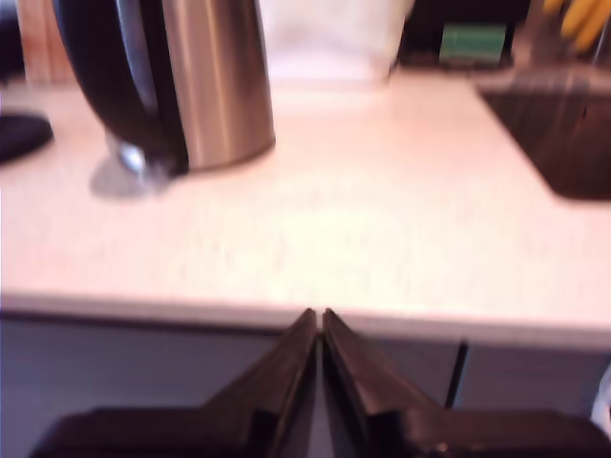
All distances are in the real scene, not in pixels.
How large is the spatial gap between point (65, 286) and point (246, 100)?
20.1 centimetres

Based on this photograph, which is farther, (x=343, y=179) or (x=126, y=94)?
(x=343, y=179)

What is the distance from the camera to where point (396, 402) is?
8.0 centimetres

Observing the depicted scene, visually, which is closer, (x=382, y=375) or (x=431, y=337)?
(x=382, y=375)

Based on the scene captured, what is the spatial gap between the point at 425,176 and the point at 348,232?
0.114m

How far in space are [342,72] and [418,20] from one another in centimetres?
15.6

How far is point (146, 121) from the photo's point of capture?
0.300 metres

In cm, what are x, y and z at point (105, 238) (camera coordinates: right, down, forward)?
(-14.5, 0.6, 30.8)

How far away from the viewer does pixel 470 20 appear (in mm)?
619

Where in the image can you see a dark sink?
(558, 138)

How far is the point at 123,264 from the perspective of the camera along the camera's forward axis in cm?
28.1

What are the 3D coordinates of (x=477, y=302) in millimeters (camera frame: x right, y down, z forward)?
(94, 42, 246)

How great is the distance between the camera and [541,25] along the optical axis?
66.1 cm

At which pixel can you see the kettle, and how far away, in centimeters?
(215, 86), 34.3 centimeters

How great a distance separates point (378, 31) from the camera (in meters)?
0.544

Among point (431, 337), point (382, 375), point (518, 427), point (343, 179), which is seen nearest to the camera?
point (518, 427)

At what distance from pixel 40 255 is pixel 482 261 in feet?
0.954

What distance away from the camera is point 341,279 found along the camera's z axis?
0.266 meters

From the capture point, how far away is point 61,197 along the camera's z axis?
36.0 centimetres
